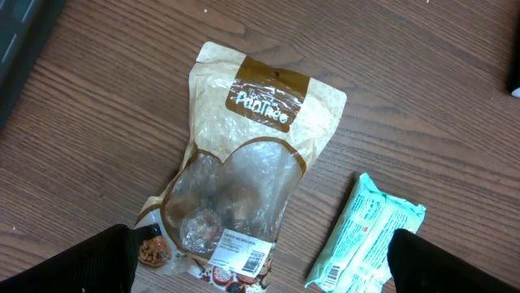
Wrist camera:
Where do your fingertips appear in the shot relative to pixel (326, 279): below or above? above
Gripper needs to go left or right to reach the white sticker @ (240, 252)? left
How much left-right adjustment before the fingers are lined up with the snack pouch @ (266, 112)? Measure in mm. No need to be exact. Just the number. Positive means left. -5
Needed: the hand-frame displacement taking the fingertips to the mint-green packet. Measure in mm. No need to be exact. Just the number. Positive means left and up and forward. (-91, -153, 111)
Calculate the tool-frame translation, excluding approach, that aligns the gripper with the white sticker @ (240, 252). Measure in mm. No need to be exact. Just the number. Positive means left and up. (18, -116)
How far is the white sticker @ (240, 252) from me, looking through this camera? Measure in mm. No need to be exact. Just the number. 236
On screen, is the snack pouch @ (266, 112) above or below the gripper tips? above
